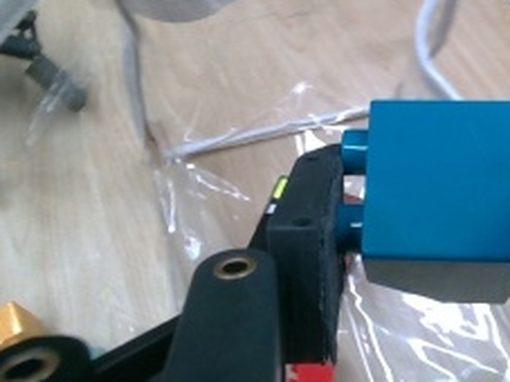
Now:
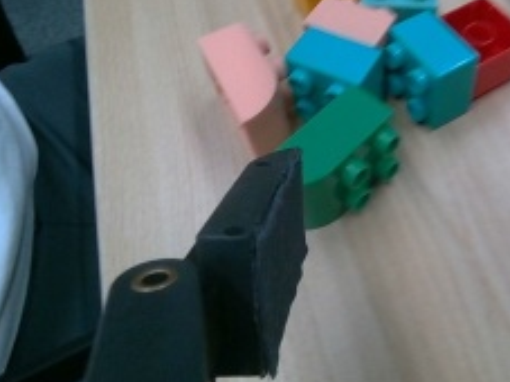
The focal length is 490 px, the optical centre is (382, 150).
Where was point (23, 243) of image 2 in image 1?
out of view
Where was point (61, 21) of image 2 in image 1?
out of view
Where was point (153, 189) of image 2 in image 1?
out of view
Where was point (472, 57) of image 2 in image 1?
out of view
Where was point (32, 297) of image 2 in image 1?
out of view
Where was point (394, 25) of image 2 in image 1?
out of view
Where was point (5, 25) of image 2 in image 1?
out of view
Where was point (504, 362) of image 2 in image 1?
out of view
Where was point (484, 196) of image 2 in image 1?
out of view
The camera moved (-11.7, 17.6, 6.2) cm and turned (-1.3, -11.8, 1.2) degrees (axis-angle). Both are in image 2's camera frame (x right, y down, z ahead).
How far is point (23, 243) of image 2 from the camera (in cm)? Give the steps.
In image 1: out of view, so can't triangulate
Depth ~ 23.1 cm
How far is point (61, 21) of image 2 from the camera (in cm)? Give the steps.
In image 1: out of view, so can't triangulate
Depth ~ 119.9 cm
